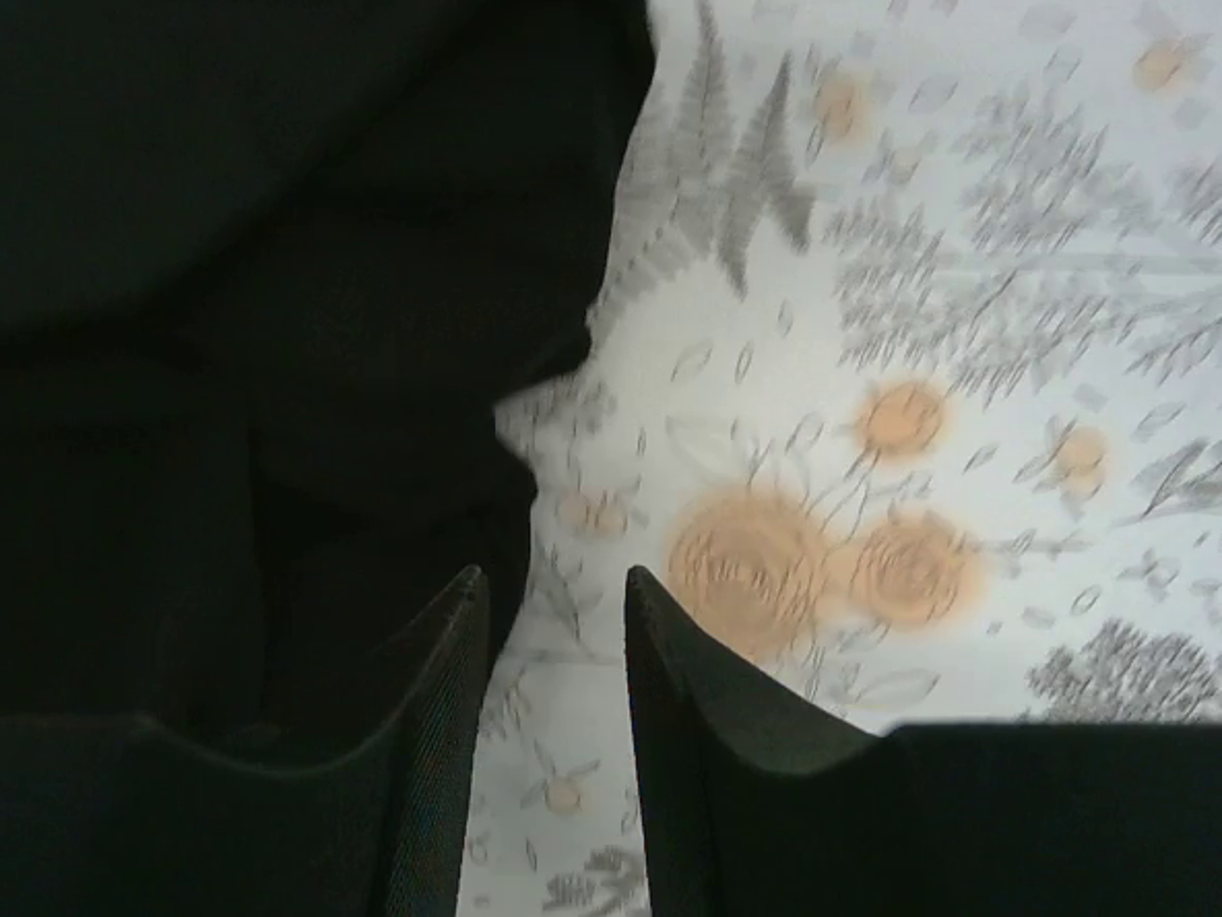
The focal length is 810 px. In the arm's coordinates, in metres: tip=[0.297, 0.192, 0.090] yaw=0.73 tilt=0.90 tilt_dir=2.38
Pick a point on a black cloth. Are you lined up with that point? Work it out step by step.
Black cloth: at (246, 234)
Where the gripper would land if lowered vertically: (584, 561)
Gap right in the picture: about -0.045 m
Gap up in the picture: about 0.058 m
Picture right, in the arm's axes = (cos(yaw), sin(yaw)) = (cos(0.73), sin(0.73)) = (0.745, 0.667)
Picture up, in the arm's axes = (-sin(yaw), cos(yaw)) = (-0.667, 0.745)
Move = gap right * picture right + gap up * picture up = -0.045 * (0.745, 0.667) + 0.058 * (-0.667, 0.745) = (-0.072, 0.013) m
New position = tip + move = (0.297, 0.192) + (-0.072, 0.013) = (0.225, 0.205) m
Length of the move = sqrt((-0.072)^2 + 0.013^2) = 0.073 m
Lined up (within 0.02 m)? 0.073 >= 0.02, so no
